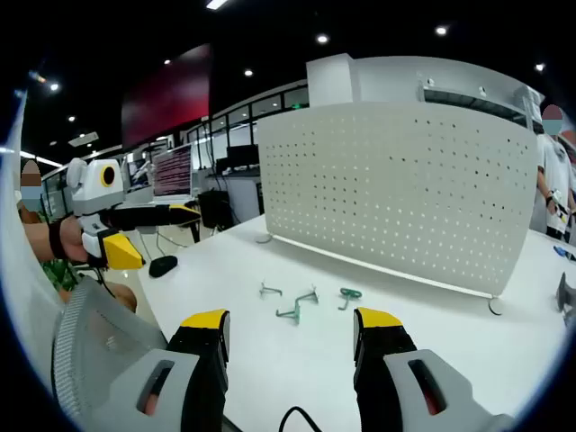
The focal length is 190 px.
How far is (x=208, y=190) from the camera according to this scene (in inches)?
111.23

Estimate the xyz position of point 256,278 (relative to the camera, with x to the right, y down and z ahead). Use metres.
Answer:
(-0.081, 0.128, 0.422)

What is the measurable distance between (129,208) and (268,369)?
0.304 m

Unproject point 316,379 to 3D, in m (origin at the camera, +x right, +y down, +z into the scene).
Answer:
(0.034, 0.212, 0.192)

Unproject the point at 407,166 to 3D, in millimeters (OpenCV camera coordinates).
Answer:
(221, -107, 303)

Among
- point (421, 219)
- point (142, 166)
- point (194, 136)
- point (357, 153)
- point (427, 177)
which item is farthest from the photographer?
point (194, 136)

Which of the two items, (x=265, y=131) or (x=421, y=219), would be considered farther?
(x=265, y=131)

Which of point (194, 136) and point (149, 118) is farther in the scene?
point (194, 136)

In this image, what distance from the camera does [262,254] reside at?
52.3 cm

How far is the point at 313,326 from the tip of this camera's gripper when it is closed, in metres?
0.199

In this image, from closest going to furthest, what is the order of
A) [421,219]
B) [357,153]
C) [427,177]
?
[427,177] < [421,219] < [357,153]

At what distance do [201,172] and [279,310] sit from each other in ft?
17.004

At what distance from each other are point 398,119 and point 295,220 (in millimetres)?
368

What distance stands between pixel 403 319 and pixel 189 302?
1.387 feet

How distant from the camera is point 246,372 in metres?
0.205

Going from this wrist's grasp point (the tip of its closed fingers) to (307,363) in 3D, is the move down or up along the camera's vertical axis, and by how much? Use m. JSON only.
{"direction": "down", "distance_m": 0.146}

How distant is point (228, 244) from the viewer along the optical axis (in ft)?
1.936

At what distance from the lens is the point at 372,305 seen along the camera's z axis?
31.2 centimetres

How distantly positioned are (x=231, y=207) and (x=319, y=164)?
2.390m

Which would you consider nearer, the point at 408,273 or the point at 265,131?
the point at 408,273

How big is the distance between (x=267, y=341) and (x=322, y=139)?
41.6 centimetres

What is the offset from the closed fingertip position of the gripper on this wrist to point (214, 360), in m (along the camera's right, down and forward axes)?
(-0.043, 0.001, -0.069)

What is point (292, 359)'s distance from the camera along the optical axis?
226mm

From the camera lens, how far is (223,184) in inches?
101.88

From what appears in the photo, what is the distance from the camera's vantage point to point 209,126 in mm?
5083

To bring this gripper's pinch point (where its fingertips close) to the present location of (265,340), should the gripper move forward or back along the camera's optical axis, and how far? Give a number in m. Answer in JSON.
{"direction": "forward", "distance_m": 0.134}

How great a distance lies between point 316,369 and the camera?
0.207 m
